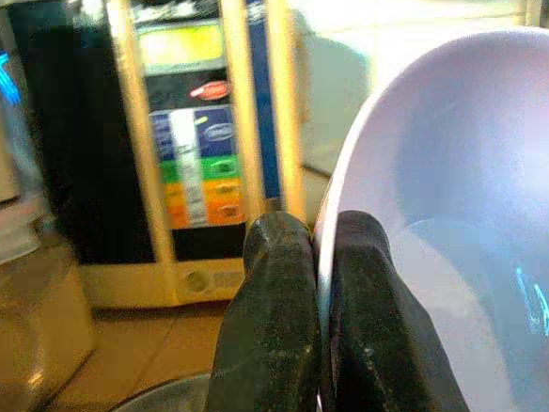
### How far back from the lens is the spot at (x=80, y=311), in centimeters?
30 centimeters.

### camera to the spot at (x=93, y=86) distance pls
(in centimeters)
31 centimeters.

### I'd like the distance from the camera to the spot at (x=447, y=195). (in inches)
6 inches.

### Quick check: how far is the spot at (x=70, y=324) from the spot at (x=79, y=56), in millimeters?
208 millimeters.

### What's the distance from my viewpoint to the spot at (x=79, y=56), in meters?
0.30 meters.

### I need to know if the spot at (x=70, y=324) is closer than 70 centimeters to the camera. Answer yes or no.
Yes.

